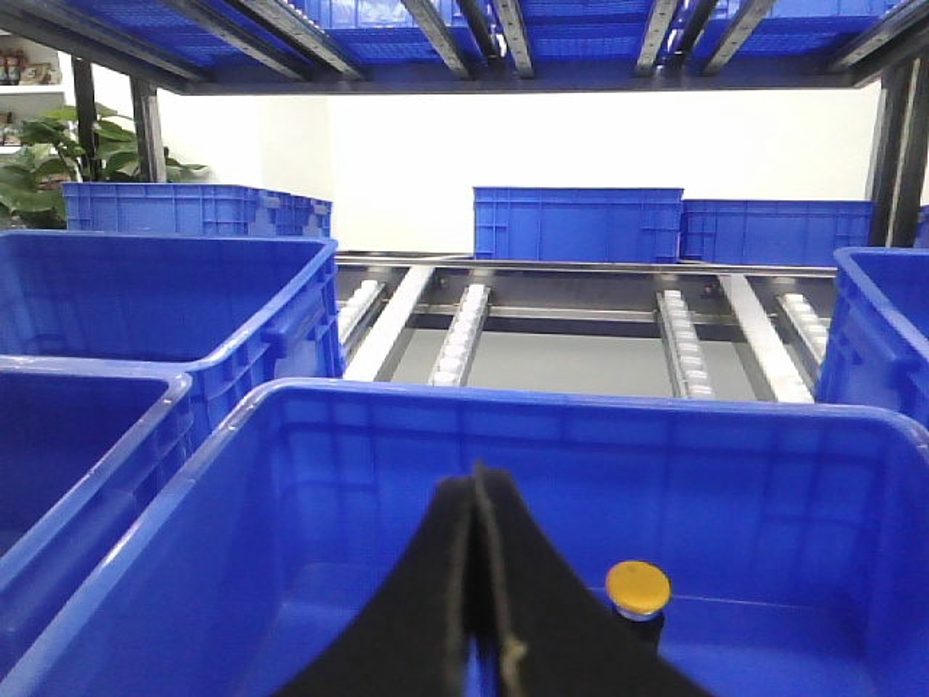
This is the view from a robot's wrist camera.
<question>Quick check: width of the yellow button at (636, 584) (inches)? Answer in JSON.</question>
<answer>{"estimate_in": 1.5}</answer>
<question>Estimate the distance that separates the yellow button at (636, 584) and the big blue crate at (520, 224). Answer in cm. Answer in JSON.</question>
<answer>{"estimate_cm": 114.9}</answer>
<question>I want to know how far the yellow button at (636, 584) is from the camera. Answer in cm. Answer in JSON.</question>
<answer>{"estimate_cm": 43.6}</answer>
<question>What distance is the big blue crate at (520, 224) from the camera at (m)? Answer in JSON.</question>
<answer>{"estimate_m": 1.519}</answer>
